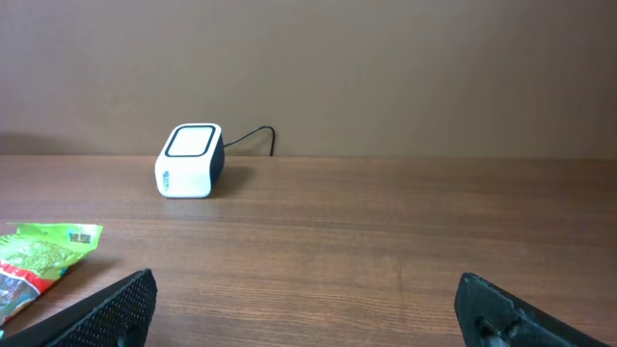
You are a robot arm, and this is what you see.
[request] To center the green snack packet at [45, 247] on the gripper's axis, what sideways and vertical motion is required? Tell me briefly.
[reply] Go 0.290 m to the left and 0.147 m down.
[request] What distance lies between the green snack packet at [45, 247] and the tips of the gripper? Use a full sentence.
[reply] From the fingertips, the distance to the green snack packet comes to 0.384 m.
